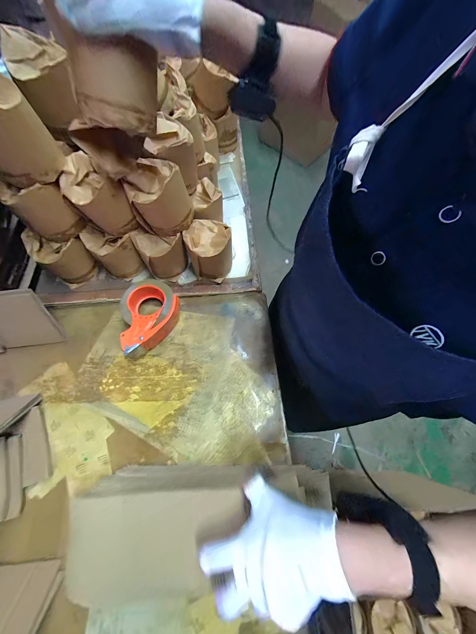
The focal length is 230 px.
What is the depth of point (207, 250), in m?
0.50
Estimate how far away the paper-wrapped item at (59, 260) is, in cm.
53.0
